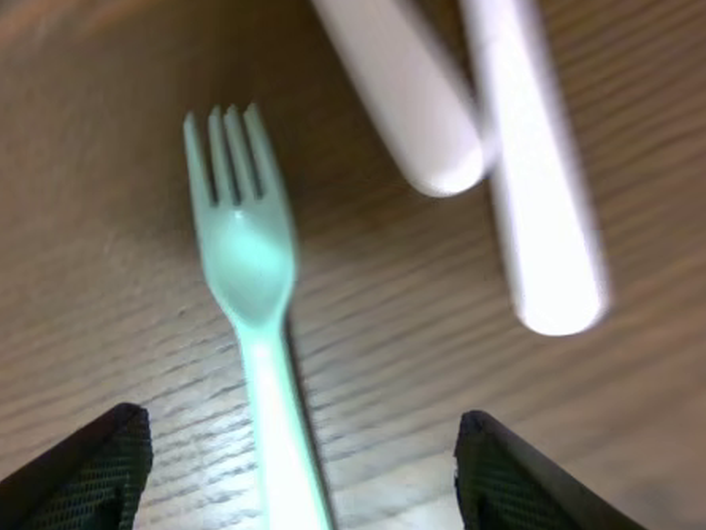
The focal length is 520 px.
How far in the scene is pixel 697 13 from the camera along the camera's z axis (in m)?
0.142

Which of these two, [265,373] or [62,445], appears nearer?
[62,445]

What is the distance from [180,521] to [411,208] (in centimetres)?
12.0

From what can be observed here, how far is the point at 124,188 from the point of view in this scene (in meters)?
0.139

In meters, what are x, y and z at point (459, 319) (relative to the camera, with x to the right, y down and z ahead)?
(0.030, 0.016, 0.152)

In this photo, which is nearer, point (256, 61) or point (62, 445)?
point (62, 445)

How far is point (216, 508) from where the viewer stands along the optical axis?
6.19 inches

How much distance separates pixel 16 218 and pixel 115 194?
0.030 m

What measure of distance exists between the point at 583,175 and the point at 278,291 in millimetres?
89

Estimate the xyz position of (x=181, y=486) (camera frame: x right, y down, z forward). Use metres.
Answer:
(-0.053, 0.069, 0.155)

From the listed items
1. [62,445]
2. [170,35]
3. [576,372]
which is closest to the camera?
[62,445]

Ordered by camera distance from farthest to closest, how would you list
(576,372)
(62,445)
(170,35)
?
(576,372) → (170,35) → (62,445)

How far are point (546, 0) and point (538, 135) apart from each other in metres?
0.035

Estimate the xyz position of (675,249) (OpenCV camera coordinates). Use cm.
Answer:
(8.9, -0.4, 15.3)

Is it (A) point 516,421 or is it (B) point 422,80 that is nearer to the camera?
(B) point 422,80

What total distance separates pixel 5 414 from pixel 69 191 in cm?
7.3

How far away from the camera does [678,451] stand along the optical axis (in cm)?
16.3

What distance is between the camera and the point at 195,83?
0.136 metres

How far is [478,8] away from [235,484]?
0.500 ft

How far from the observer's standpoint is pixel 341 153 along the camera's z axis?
0.465 feet

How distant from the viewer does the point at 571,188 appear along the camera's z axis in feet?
0.478

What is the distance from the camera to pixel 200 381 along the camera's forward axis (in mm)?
150

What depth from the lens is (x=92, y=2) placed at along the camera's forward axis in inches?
5.12
